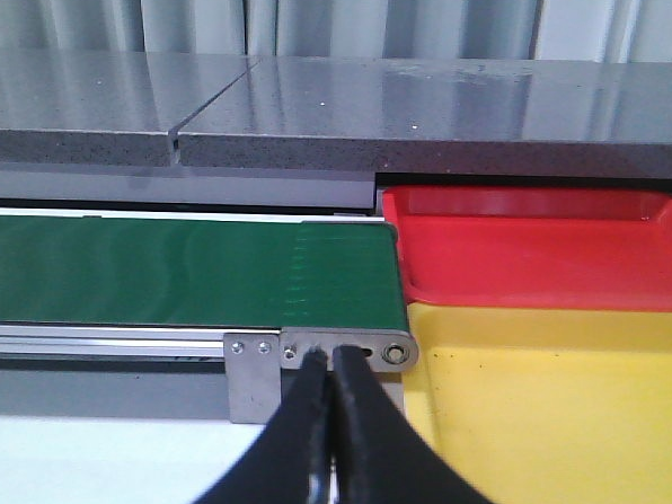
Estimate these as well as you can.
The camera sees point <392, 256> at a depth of 41.2 cm.
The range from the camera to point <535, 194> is 62.3 cm.
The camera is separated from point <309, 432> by 8.1 cm.
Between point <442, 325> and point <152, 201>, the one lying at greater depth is point <152, 201>.
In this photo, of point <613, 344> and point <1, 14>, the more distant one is point <1, 14>.
